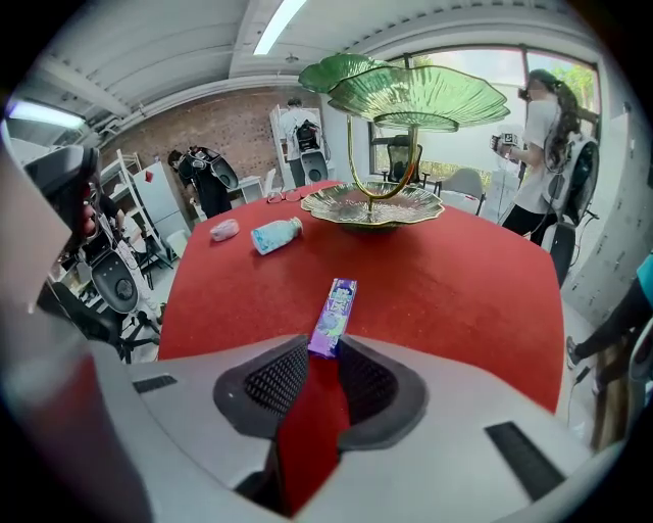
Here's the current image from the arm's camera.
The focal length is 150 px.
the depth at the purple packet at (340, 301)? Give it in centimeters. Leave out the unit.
13.9
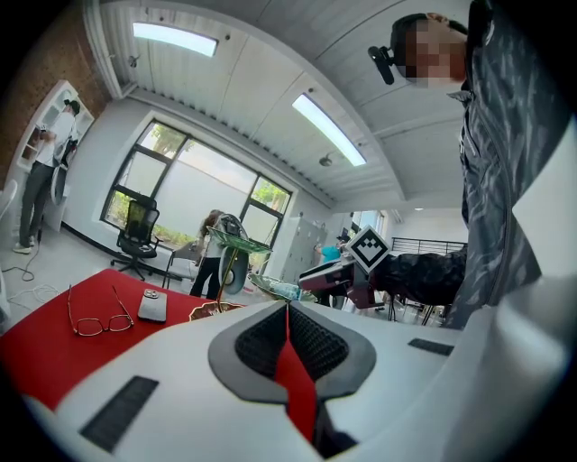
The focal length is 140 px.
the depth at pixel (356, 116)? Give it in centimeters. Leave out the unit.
116.2
